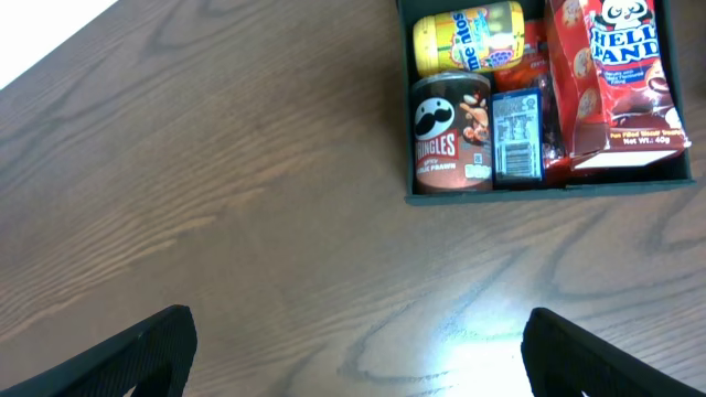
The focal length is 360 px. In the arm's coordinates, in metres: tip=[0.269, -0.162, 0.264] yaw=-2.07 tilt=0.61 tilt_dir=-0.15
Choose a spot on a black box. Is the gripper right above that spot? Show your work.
Black box: pixel (665, 175)
Going straight down, the gripper lands at: (418, 263)
Offset right in the image ≈ 0.181 m
Offset up in the image ≈ 0.070 m
Image right, in the arm's axes = (cos(yaw), sin(yaw)) = (cos(-2.07), sin(-2.07)) = (-0.479, -0.878)
Image up, in the arm's axes = (-sin(yaw), cos(yaw)) = (0.878, -0.479)
Move = offset right × image right + offset up × image up = 0.181 × (-0.479, -0.878) + 0.070 × (0.878, -0.479) = (-0.025, -0.192) m
Target = tip + move = (0.269, -0.162) + (-0.025, -0.192) = (0.244, -0.354) m
Length of the move = √((-0.025)² + (-0.192)²) = 0.194 m
Lined up (within 0.02 m)? 0.194 ≥ 0.02, so no
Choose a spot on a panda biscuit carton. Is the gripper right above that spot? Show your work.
Panda biscuit carton: pixel (619, 116)
Going straight down, the gripper lands at: (418, 263)
Offset right in the image ≈ 0.141 m
Offset up in the image ≈ 0.105 m
Image right, in the arm's axes = (cos(yaw), sin(yaw)) = (cos(-2.07), sin(-2.07)) = (-0.479, -0.878)
Image up, in the arm's axes = (-sin(yaw), cos(yaw)) = (0.878, -0.479)
Move = offset right × image right + offset up × image up = 0.141 × (-0.479, -0.878) + 0.105 × (0.878, -0.479) = (0.025, -0.174) m
Target = tip + move = (0.269, -0.162) + (0.025, -0.174) = (0.294, -0.336) m
Length of the move = √(0.025² + (-0.174)²) = 0.176 m
Lined up (within 0.02 m)? 0.176 ≥ 0.02, so no
